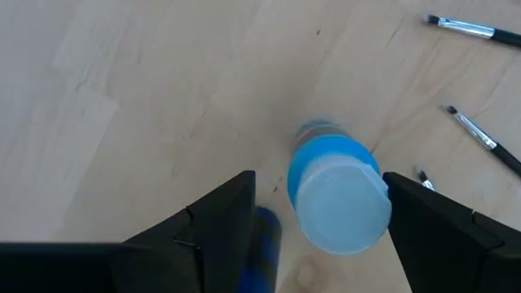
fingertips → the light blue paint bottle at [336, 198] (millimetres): 24
